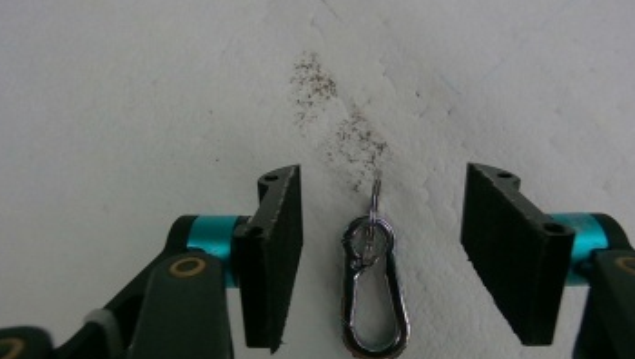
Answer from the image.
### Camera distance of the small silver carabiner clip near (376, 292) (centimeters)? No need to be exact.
13

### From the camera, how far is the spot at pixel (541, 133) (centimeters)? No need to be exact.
14

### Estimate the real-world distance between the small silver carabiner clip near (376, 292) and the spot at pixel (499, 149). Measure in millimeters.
67

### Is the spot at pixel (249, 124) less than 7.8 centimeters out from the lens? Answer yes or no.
No

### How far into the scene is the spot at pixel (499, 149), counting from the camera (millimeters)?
137

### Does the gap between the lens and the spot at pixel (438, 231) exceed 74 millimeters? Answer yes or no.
Yes

